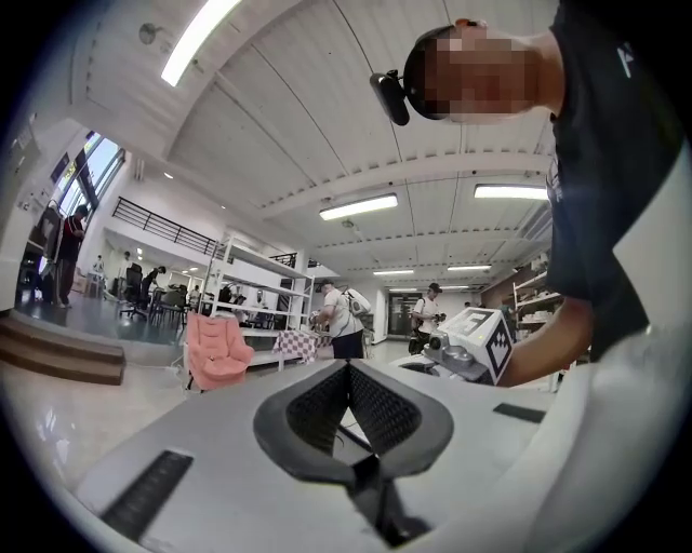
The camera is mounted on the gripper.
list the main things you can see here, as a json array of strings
["black gripper", "pale surface", "person in dark shirt and cap", "device with black and white marker", "pink armchair", "white shelving", "table with cloth", "people in the background", "ceiling lights", "balcony railing", "wooden steps"]

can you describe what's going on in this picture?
it's a fisheye view of a big bright indoor space, with a black gripper over a pale surface up front. a person in a dark shirt and cap with a device attached to it leans in on the right, their face blurred out. behind them there's a pink armchair, white shelving and several other people standing around or working.

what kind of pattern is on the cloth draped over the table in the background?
a checkered pattern

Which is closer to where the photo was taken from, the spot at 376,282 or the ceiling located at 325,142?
ceiling located at 325,142

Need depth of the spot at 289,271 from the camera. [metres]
3.33

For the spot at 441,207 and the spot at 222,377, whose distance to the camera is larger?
spot at 441,207

